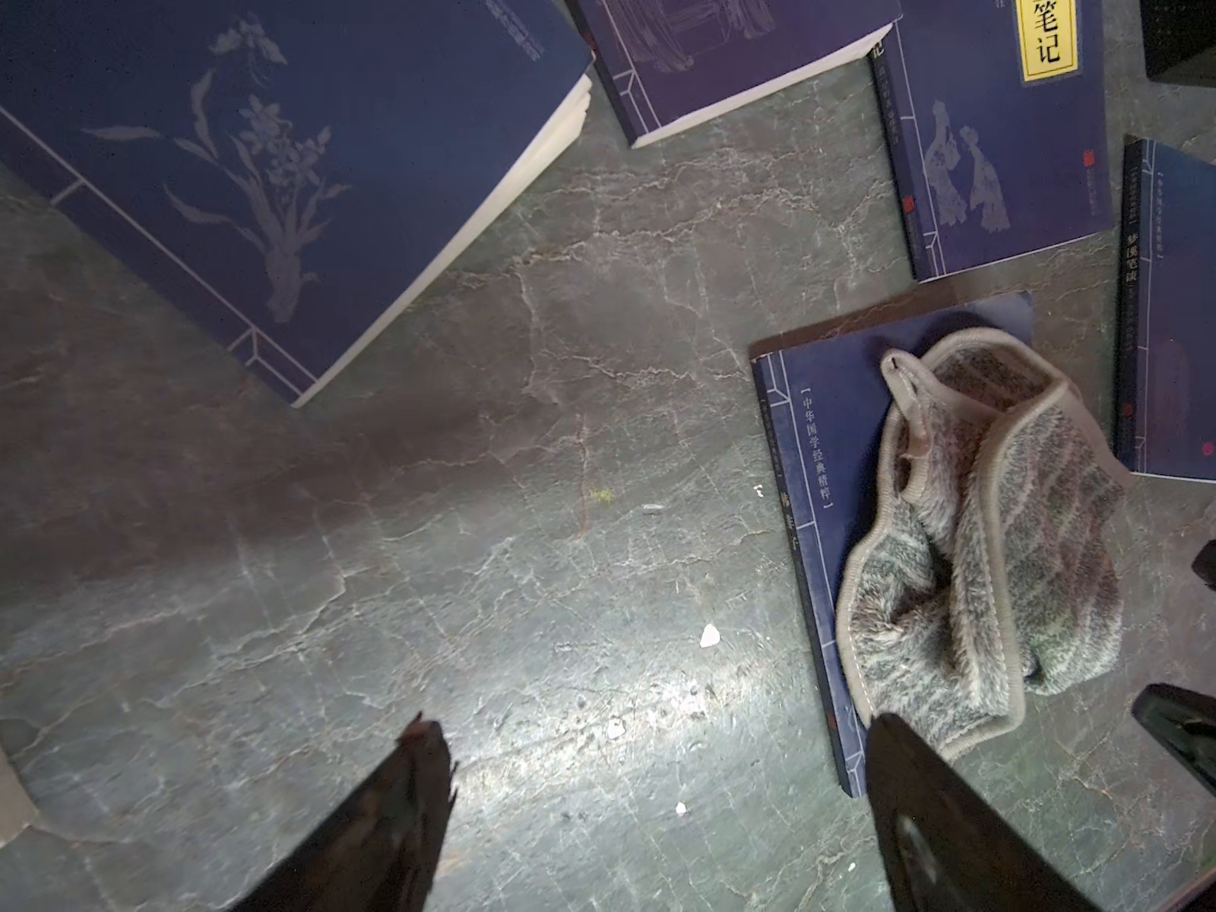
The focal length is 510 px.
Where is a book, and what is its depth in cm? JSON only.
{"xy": [1208, 232], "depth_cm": 32.0}
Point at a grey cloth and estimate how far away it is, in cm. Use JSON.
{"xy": [980, 593], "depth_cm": 20.7}
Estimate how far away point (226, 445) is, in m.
0.152
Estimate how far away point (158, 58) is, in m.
0.135
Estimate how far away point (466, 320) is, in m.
0.176
